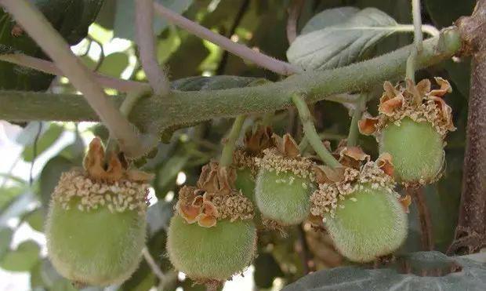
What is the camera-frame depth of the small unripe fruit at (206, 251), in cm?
17.2
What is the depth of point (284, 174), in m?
0.174
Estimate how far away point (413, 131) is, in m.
0.173
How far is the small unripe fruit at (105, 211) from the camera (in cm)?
14.9
